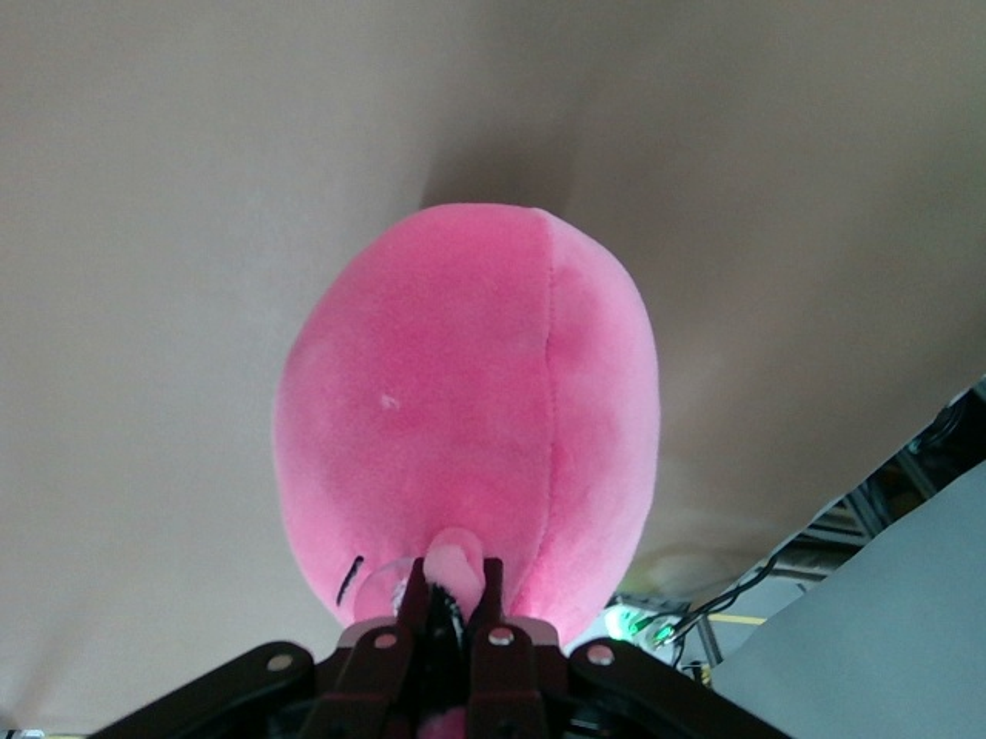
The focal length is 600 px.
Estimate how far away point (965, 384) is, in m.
0.720
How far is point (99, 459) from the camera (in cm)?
69.6
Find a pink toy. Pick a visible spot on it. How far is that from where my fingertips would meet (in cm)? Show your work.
Where the fingertips would meet: at (457, 588), depth ≈ 16.4 cm
Pink toy: at (467, 404), depth ≈ 20.8 cm
Ahead = object depth − fingertip depth = 20.8 − 16.4 = 4.4 cm
Right of the fingertips ≈ 0.1 cm
Down from the fingertips ≈ -4.9 cm
Total distance = √(ahead² + right² + down²) = √(4.4² + 0.1² + (-4.9)²) = 6.6 cm
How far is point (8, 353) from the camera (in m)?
0.585
